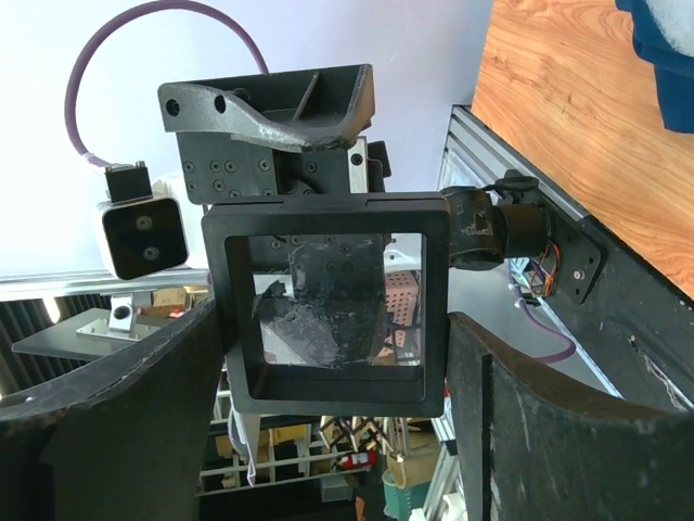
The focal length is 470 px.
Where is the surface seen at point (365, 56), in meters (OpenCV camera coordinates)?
(0.028, -0.301, 0.685)

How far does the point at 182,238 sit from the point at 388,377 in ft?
0.56

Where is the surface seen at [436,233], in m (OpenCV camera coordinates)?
(0.024, -0.007, 0.123)

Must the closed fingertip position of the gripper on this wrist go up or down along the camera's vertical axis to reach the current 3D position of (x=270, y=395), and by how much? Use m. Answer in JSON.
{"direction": "down", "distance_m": 0.025}

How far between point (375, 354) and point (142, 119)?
2.135 ft

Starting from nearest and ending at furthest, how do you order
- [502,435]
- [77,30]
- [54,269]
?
1. [502,435]
2. [77,30]
3. [54,269]

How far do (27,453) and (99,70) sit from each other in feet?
2.26

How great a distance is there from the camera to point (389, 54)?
27.15 inches

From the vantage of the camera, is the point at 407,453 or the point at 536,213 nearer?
the point at 536,213

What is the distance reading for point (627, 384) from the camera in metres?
0.43

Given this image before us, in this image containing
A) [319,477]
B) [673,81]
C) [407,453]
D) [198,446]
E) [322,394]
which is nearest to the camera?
[198,446]

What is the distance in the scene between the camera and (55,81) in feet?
1.99

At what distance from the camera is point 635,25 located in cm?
31.2

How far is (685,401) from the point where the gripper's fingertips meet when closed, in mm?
368

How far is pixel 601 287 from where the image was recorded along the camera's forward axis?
45.8 cm

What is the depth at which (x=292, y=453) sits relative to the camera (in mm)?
4633

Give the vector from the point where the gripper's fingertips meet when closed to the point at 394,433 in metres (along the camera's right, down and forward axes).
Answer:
(0.325, 1.154, 2.996)

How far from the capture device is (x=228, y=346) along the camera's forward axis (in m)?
0.14

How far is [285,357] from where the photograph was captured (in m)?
0.15

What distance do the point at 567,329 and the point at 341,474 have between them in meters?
4.58

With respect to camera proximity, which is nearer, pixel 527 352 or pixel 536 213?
pixel 536 213

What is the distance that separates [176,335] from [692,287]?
15.89 inches

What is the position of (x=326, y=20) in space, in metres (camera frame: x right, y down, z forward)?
(-0.028, -0.336, 0.646)

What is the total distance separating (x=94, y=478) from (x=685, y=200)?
43.3cm

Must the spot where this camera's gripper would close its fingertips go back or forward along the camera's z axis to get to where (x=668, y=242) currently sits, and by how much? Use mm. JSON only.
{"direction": "forward", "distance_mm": 232}

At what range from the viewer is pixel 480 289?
0.71m

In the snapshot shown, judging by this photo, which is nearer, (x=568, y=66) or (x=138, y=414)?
(x=138, y=414)
